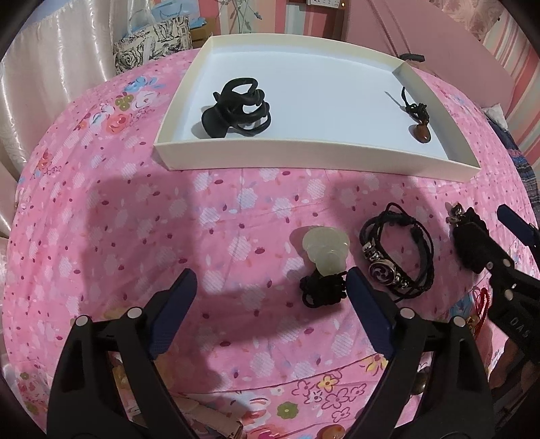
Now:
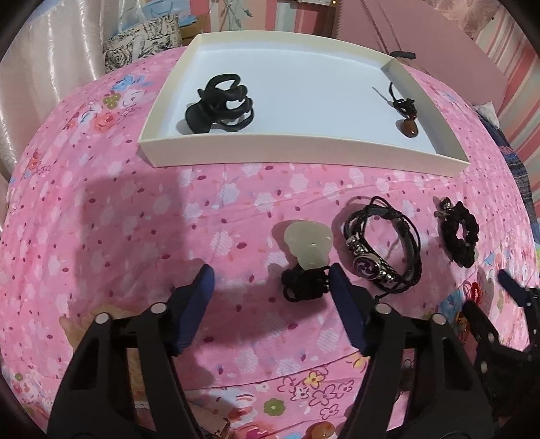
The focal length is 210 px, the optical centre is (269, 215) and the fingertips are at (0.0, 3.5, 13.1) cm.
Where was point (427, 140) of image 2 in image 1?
[439, 145]
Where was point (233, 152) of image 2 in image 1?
[249, 157]
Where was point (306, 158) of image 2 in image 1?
[323, 163]
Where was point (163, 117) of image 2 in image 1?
[177, 120]
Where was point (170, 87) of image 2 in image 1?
[184, 89]
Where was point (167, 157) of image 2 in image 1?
[183, 160]
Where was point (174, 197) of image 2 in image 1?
[191, 201]
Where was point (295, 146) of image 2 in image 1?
[313, 152]
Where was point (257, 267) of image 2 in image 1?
[275, 272]
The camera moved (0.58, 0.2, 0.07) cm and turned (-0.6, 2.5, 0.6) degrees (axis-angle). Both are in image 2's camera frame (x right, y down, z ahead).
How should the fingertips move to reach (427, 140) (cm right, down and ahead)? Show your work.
Same point in image 1: (439, 145)
Lens distortion: too large to triangulate
Depth by eye ≈ 19.6 cm
Right of the camera ≈ 19.9 cm
Down from the camera ≈ -9.5 cm
Offset = (right, down, depth) - fingertips = (19.9, -9.5, 19.6) - (0.0, 3.5, 13.1) = (19.9, -13.0, 6.5) cm
Is that point where the fingertips would close? no
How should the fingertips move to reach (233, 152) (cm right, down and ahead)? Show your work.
Same point in image 1: (249, 157)
Lens distortion: small
Corrected for the turn = (249, 157) rotated by (0.6, -2.5, -0.6) degrees = (239, 155)
Shift in x = 239 - 233 = 6 px, too small to triangulate
Depth by eye ≈ 14.3 cm
Right of the camera ≈ -2.6 cm
Down from the camera ≈ -4.4 cm
Offset = (right, down, depth) - fingertips = (-2.6, -4.4, 14.3) - (0.0, 3.5, 13.1) = (-2.6, -7.9, 1.2) cm
Is that point where the fingertips would close? no
